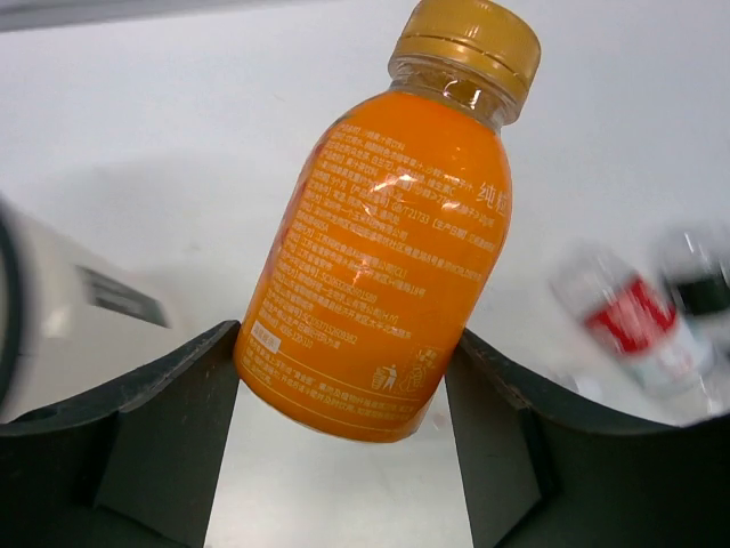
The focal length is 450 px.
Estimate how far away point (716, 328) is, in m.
0.39
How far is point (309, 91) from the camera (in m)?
0.48
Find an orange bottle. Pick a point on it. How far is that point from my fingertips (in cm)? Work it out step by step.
Where the fingertips would meet: pixel (343, 332), depth ≈ 14.9 cm
Orange bottle: pixel (388, 251), depth ≈ 10.7 cm
Ahead = object depth - fingertip depth = 10.7 - 14.9 = -4.2 cm
Right of the fingertips ≈ 1.2 cm
Down from the fingertips ≈ -2.4 cm
Total distance = √(ahead² + right² + down²) = √((-4.2)² + 1.2² + (-2.4)²) = 5.0 cm
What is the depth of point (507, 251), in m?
0.44
